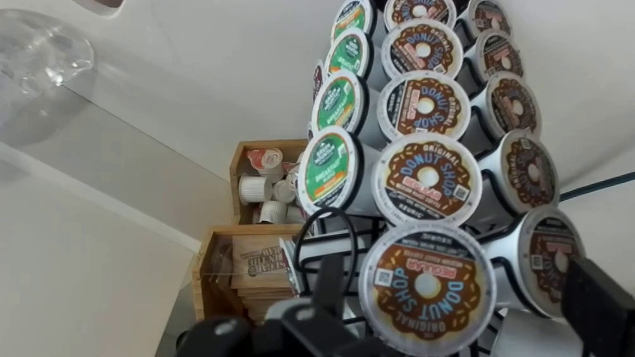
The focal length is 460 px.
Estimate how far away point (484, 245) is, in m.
0.221
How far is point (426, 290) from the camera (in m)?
0.172
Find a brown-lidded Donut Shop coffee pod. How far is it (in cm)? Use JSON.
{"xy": [531, 248], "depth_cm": 20.5}
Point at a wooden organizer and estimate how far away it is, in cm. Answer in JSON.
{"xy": [292, 147], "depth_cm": 53.7}
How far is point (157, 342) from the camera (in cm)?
46.4
